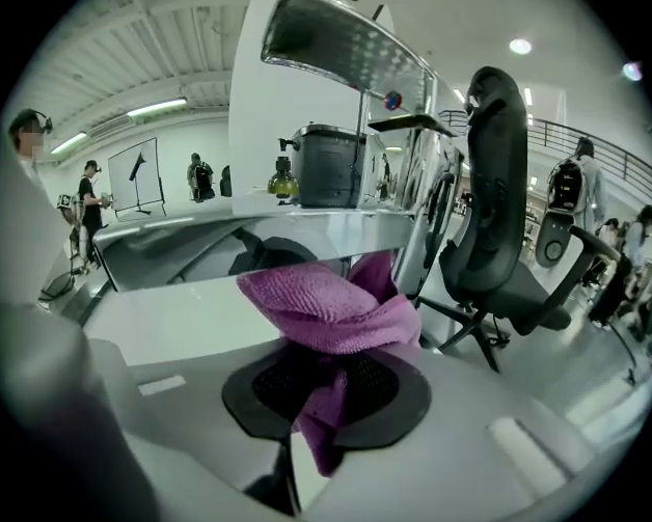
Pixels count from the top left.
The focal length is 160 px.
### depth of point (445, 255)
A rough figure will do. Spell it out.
Fifty-eight centimetres.

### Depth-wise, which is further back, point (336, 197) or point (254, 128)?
Point (336, 197).

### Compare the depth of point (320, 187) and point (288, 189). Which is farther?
Point (320, 187).

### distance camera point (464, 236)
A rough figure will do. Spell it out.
Forty-six centimetres.

